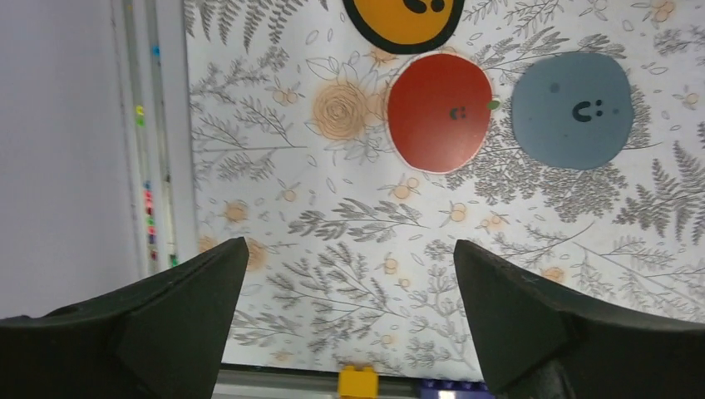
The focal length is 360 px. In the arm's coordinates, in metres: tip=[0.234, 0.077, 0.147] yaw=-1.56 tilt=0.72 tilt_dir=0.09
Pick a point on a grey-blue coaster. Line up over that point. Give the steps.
Grey-blue coaster: at (571, 97)
Going straight down, the gripper lands at: (363, 201)
Gap right in the picture ≈ 0.151 m
Gap up in the picture ≈ 0.079 m
Picture right, in the arm's axes = (cos(yaw), sin(yaw)) = (cos(-1.56), sin(-1.56)) = (0.011, -1.000)
Picture up, in the arm's axes = (-sin(yaw), cos(yaw)) = (1.000, 0.011)
Move = gap right × picture right + gap up × picture up = 0.151 × (0.011, -1.000) + 0.079 × (1.000, 0.011) = (0.081, -0.150) m
Goal = tip + move = (0.234, 0.077) + (0.081, -0.150) = (0.315, -0.073) m
Distance to move = √(0.081² + (-0.150)²) = 0.170 m
Lined up before the move (within 0.02 m)? 0.170 ≥ 0.02, so no
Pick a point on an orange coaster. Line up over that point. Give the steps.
Orange coaster: at (441, 91)
Going straight down, the gripper lands at: (363, 201)
Gap right in the picture ≈ 0.058 m
Gap up in the picture ≈ 0.083 m
Picture right, in the arm's axes = (cos(yaw), sin(yaw)) = (cos(-1.56), sin(-1.56)) = (0.011, -1.000)
Picture up, in the arm's axes = (-sin(yaw), cos(yaw)) = (1.000, 0.011)
Move = gap right × picture right + gap up × picture up = 0.058 × (0.011, -1.000) + 0.083 × (1.000, 0.011) = (0.084, -0.057) m
Goal = tip + move = (0.234, 0.077) + (0.084, -0.057) = (0.318, 0.020) m
Distance to move = √(0.084² + (-0.057)²) = 0.102 m
Lined up before the move (within 0.02 m)? 0.102 ≥ 0.02, so no
